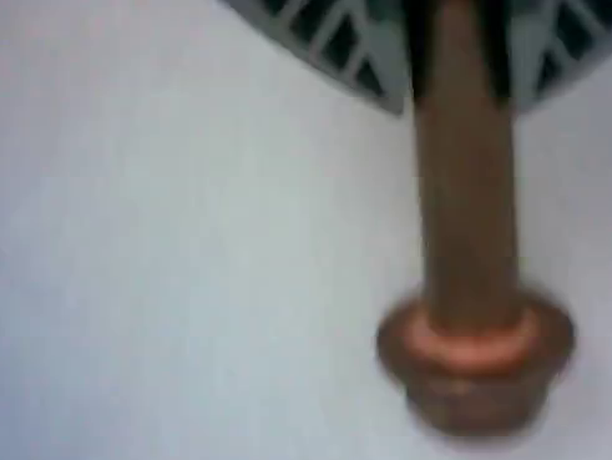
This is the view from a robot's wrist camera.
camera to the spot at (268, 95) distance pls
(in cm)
roughly 15.1 centimetres
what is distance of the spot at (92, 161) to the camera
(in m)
roughly 0.160 metres
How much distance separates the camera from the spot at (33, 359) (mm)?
roughly 162 millimetres
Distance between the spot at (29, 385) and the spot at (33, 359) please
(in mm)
roughly 7 millimetres
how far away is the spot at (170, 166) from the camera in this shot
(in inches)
roughly 6.1 inches
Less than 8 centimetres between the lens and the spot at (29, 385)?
nope
